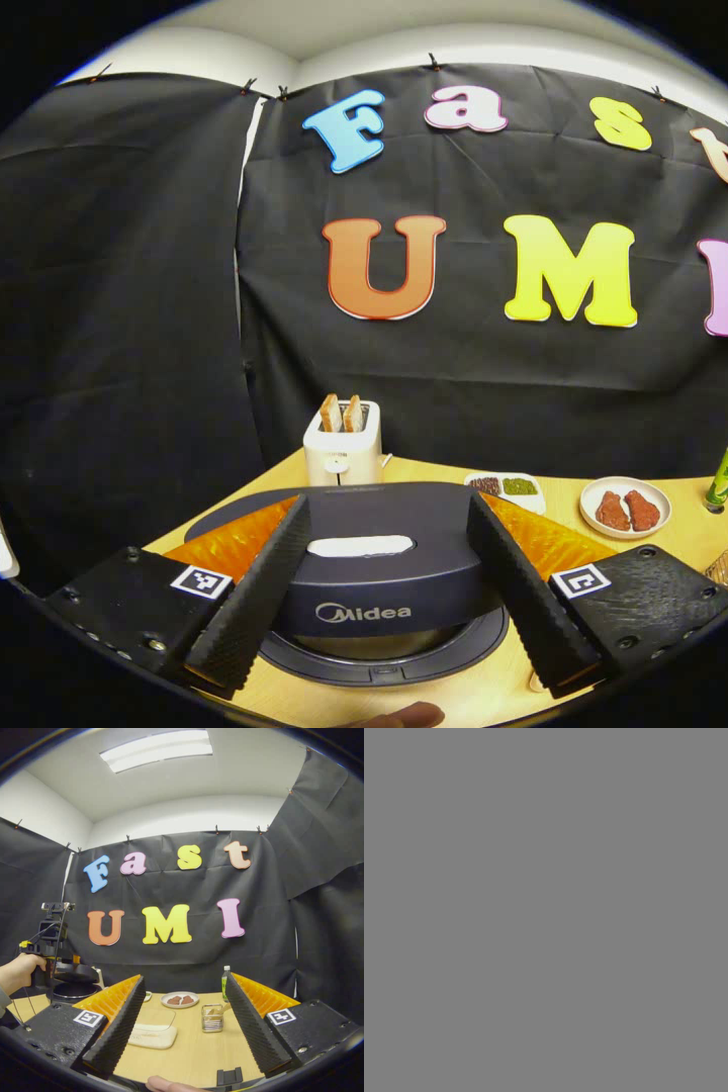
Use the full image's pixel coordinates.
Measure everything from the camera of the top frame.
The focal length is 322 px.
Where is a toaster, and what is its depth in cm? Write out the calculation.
Pixel: (342, 445)
Edge pixels: (303, 445), (380, 442)
Span in pixels = sqrt((380 - 303)**2 + (445 - 442)**2) = 77 px
Physical span ~ 11.8 cm
Distance = focal length * physical span / span in pixels = 322 * 11.8 / 77 = 49.3 cm
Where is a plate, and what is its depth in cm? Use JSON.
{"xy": [626, 508], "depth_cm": 41.7}
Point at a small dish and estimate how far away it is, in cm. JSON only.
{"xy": [506, 488], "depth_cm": 54.3}
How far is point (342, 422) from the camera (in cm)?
58.7
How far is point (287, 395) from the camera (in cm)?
85.5
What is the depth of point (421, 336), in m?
0.741
